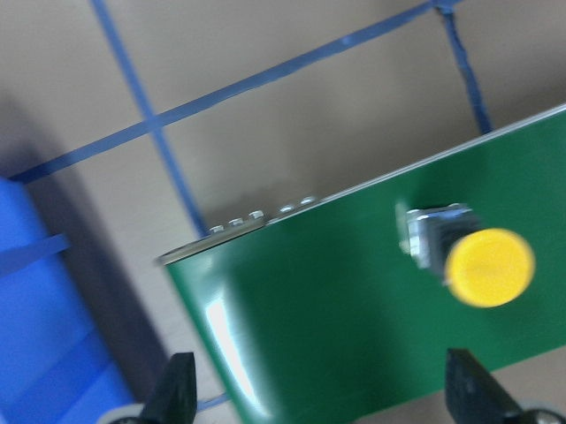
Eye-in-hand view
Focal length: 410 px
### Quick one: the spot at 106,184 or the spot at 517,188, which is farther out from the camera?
the spot at 106,184

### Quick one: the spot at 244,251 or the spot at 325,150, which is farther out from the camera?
the spot at 325,150

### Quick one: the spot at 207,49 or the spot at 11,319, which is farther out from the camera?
the spot at 207,49

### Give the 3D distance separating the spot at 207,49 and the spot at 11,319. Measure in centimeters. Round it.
around 24 cm

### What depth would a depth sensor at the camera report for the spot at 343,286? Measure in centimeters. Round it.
around 28 cm

